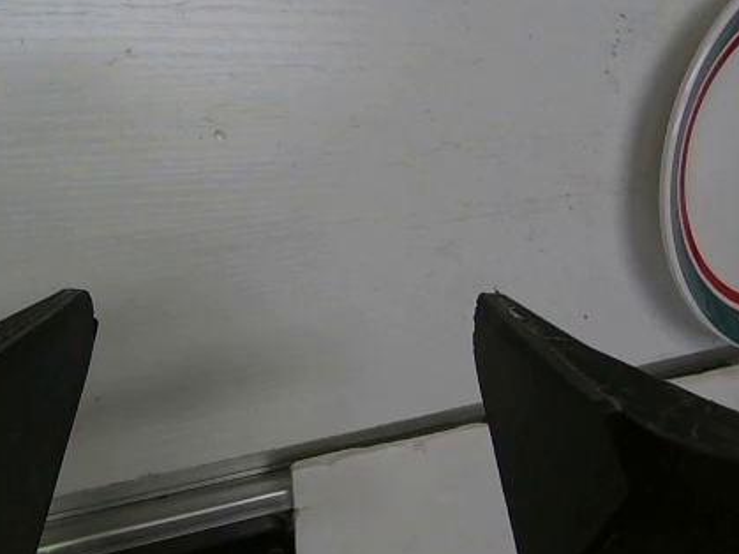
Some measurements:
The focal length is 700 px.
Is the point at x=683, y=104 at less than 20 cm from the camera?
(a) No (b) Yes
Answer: a
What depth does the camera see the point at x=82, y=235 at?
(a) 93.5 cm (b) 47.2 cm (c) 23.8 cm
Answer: c
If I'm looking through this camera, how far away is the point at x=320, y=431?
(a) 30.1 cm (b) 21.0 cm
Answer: a
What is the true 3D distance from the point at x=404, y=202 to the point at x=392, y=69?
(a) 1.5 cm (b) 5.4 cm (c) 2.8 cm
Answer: b
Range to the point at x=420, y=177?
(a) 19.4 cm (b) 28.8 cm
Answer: b
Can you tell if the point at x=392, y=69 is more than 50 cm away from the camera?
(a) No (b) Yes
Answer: a
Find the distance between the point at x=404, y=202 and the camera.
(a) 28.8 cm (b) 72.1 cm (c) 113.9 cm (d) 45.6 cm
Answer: a
